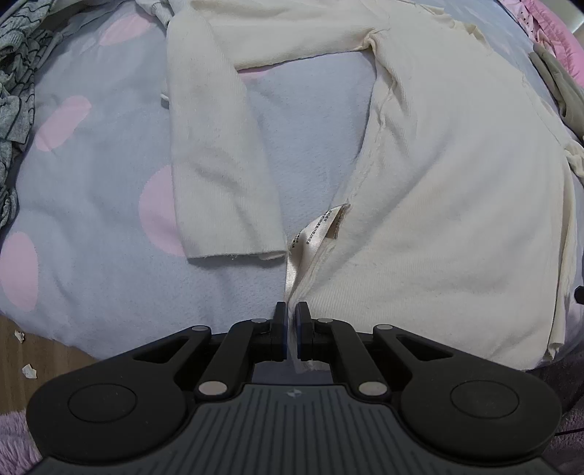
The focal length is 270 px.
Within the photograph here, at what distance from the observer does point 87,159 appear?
168mm

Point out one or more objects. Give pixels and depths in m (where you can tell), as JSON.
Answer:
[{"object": "cream long-sleeved sweater", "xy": [456, 175], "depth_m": 0.204}, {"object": "white care label", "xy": [321, 230], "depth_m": 0.168}, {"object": "olive garment", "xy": [562, 91]}]

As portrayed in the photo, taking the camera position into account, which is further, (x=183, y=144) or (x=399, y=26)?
(x=399, y=26)

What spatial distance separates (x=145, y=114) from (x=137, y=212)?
88 mm

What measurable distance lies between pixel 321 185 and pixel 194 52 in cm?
14.5

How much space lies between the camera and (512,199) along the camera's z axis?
0.214 m

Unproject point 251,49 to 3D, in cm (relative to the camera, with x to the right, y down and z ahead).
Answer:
(-3.9, -17.4, 19.7)

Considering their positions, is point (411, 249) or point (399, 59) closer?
point (411, 249)

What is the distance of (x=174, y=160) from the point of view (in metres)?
0.164

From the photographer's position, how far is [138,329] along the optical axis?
0.152m

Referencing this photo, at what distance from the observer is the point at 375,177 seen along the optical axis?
189mm

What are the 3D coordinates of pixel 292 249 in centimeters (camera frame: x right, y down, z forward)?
(-0.2, 0.4, 16.9)

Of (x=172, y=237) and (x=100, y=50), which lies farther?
(x=100, y=50)

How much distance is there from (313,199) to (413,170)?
86 millimetres

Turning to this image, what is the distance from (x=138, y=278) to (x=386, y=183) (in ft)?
0.612

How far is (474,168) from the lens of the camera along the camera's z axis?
0.210 metres

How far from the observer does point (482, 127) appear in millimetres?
229

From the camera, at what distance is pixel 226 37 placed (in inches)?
7.48
